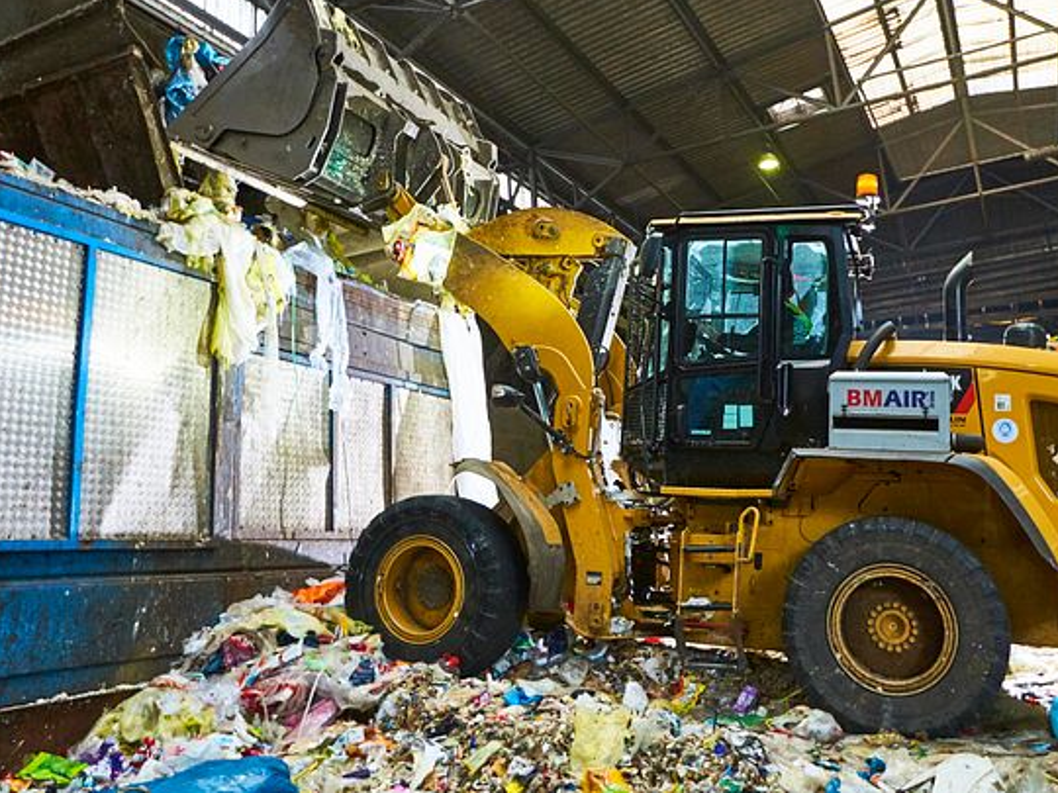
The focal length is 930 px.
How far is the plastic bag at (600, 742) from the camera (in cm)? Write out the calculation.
Edge pixels: (600, 703), (600, 771)
True span: about 22.9 cm
Apparent span = 771 - 703 = 68 px
Distance from the camera = focal length * true span / apparent span = 930 * 22.9 / 68 = 313.2 cm
